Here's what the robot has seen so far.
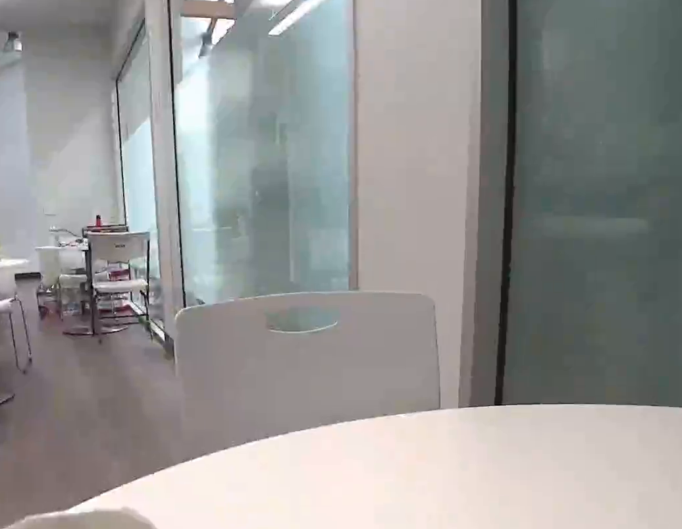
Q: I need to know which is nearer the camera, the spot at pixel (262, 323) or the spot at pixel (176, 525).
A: Going with the spot at pixel (176, 525).
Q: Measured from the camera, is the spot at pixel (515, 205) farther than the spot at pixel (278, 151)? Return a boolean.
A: False
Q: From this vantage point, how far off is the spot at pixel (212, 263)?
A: The spot at pixel (212, 263) sits about 3.46 m away.
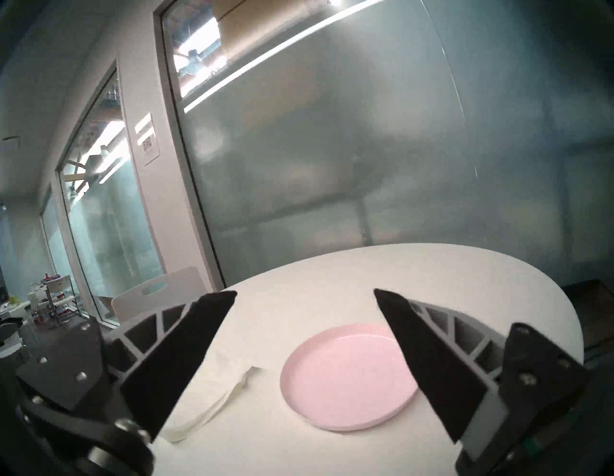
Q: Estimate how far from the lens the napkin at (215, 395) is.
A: I'd estimate 0.31 m.
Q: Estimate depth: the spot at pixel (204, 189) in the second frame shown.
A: That's 1.34 m.
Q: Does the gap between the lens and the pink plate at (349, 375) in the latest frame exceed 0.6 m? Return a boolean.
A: False
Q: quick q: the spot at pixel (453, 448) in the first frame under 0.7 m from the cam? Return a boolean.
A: True
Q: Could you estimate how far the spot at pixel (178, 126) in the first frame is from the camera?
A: Approximately 4.15 m.
